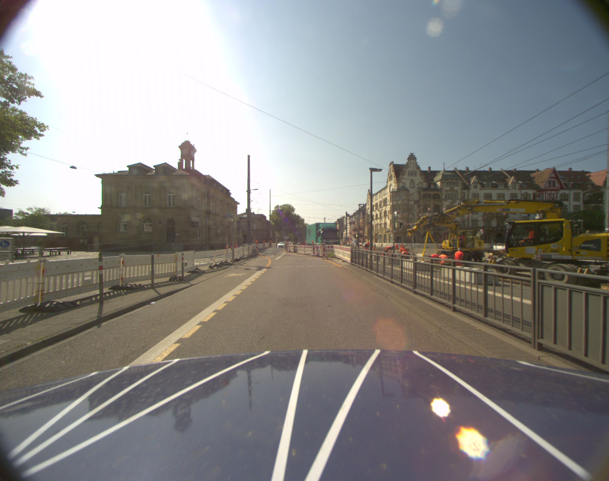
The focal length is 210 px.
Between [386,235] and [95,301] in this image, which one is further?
[386,235]

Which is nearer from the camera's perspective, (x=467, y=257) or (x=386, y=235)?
(x=467, y=257)

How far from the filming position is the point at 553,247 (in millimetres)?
9769

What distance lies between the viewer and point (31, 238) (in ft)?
164

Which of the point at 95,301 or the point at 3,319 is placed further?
the point at 95,301

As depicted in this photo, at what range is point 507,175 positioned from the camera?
61736mm

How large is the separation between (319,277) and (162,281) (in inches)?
250

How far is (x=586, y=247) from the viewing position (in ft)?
29.9

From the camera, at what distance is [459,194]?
56.1 meters

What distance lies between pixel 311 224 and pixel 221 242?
20.3m

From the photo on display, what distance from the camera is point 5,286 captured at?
4100mm

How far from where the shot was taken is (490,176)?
2427 inches

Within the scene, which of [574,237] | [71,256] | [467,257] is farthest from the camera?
[71,256]

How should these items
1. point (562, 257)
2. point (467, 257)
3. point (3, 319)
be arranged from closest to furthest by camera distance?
point (3, 319), point (562, 257), point (467, 257)

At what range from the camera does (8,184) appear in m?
12.8

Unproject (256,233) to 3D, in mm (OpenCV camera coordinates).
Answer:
(-17672, -3268, 77501)

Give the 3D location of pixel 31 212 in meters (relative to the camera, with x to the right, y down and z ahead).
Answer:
(-69.26, -7.70, 53.97)

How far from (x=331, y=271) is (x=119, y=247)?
30404mm

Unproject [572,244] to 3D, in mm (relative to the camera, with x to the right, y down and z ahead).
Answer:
(11701, 51, 9385)

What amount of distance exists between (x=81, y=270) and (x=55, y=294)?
79 centimetres

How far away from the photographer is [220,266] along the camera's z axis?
14282 millimetres

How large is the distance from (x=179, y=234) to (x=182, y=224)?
4.70ft

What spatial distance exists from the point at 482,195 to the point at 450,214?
196 ft
